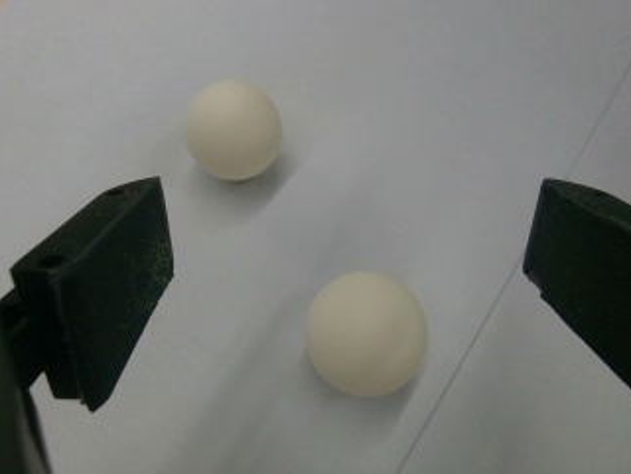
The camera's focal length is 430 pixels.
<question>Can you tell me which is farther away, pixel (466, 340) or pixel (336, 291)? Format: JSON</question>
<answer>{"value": "pixel (466, 340)"}</answer>
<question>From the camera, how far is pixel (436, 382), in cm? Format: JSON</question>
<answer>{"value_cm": 15.5}</answer>
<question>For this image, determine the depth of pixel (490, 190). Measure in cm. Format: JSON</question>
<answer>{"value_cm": 19.2}</answer>
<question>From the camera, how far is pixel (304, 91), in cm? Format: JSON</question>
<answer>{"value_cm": 21.5}</answer>
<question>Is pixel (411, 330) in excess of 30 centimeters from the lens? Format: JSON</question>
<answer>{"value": false}</answer>
